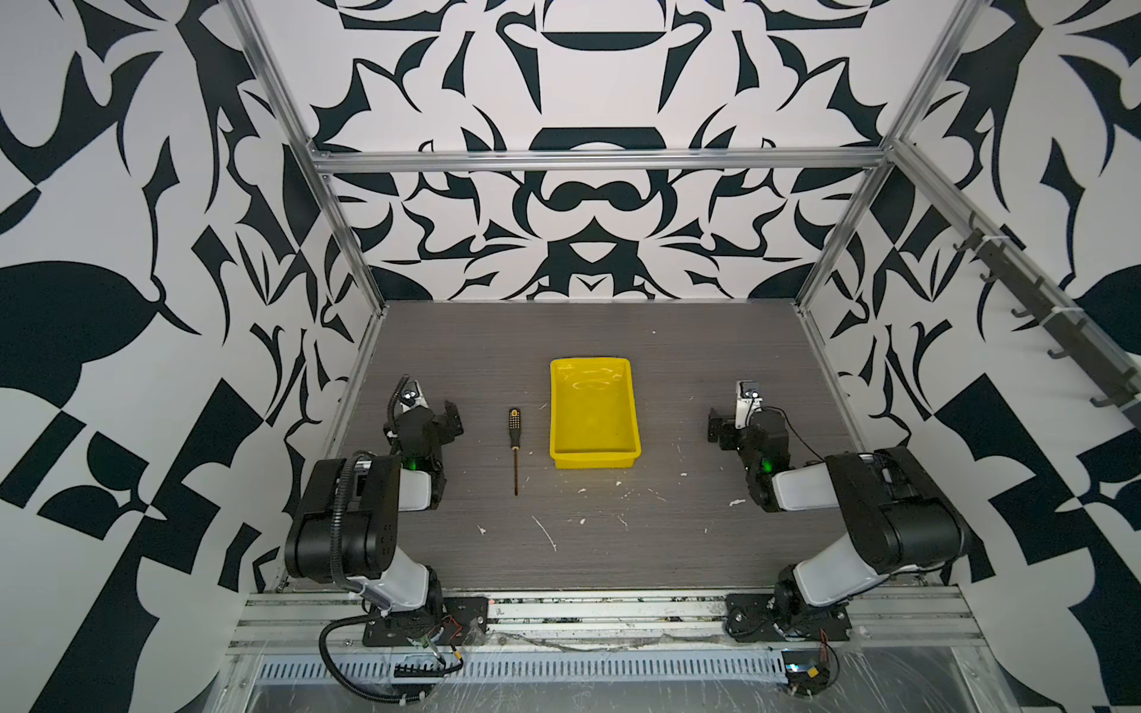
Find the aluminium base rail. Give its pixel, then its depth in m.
(623, 611), 0.765 m
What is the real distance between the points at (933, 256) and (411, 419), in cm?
98.6
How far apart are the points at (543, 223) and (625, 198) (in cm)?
20.6
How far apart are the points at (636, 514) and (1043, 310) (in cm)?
68.7
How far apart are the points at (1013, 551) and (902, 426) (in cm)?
28.1
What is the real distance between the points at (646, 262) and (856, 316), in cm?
51.6
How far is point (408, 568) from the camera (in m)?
0.62
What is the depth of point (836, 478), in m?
0.52
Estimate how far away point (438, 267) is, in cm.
119.6
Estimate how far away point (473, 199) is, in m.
1.05
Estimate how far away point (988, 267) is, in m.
0.70
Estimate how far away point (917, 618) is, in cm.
76.8
